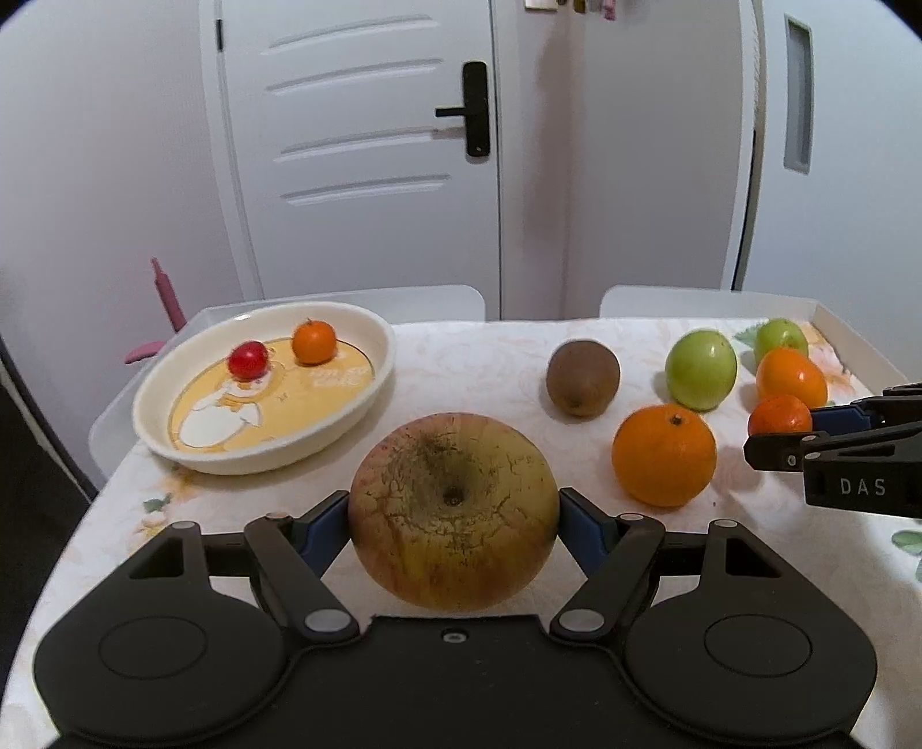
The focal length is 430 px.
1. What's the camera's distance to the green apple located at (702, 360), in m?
0.248 m
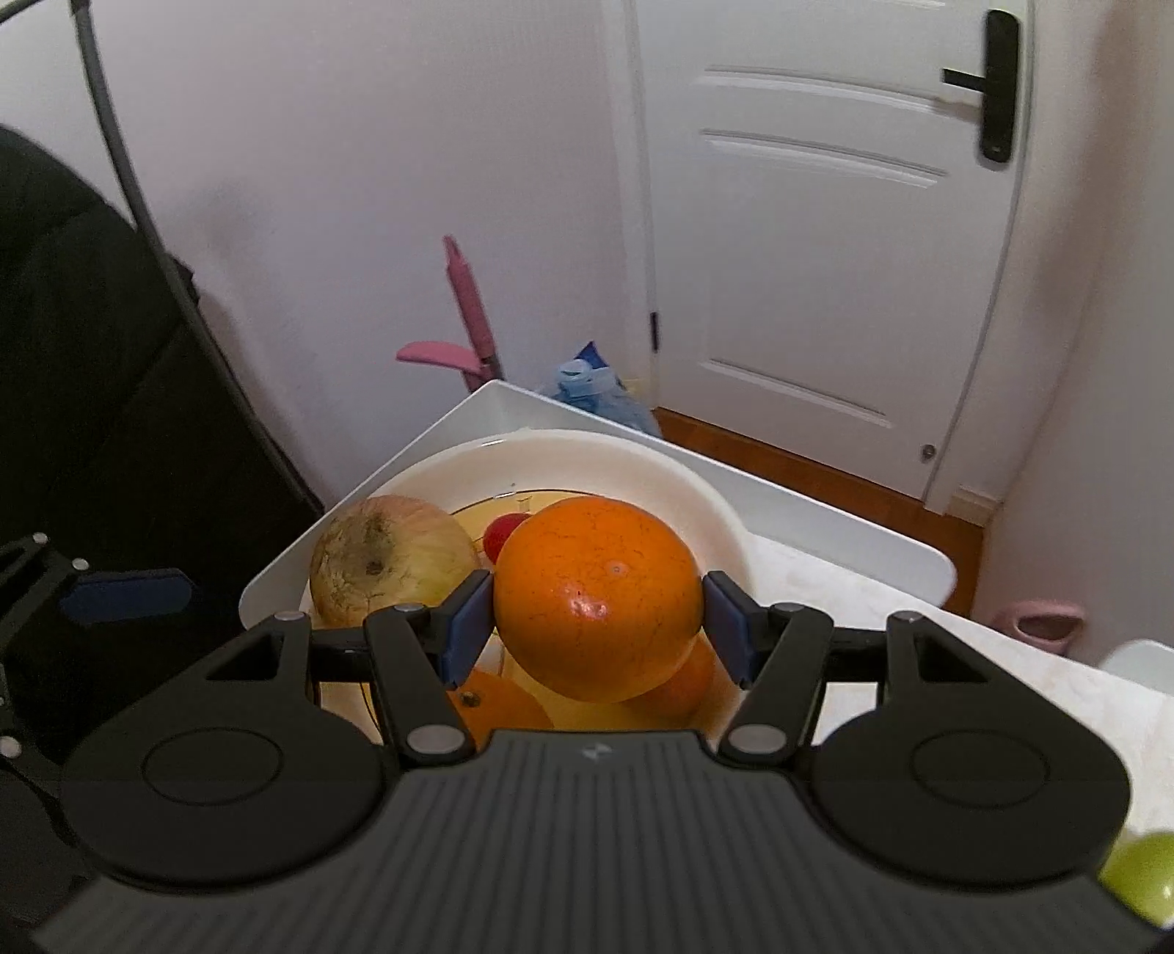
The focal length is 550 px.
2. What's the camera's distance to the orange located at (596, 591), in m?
0.118 m
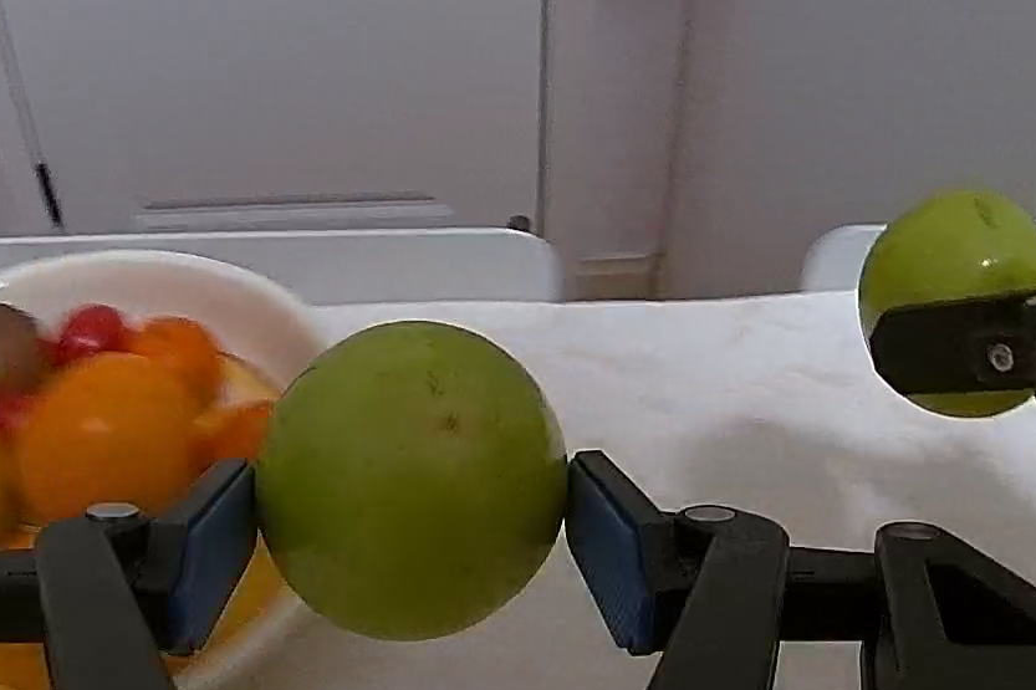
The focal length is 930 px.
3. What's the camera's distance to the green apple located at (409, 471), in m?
0.126 m
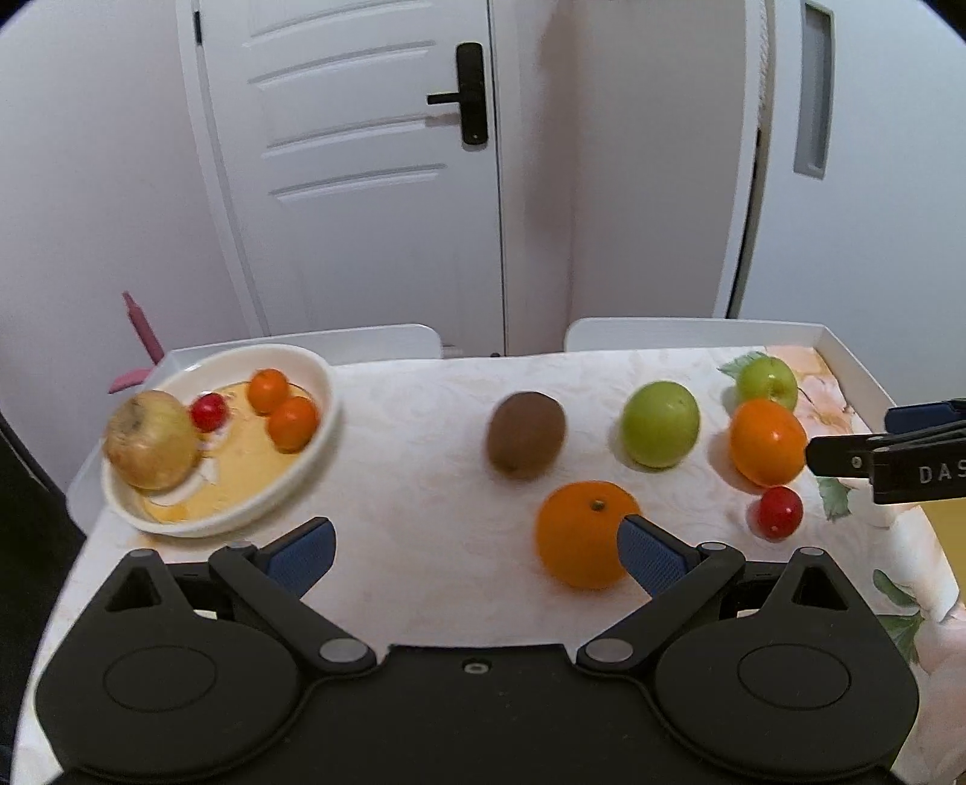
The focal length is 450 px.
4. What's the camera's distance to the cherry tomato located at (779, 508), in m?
0.219 m
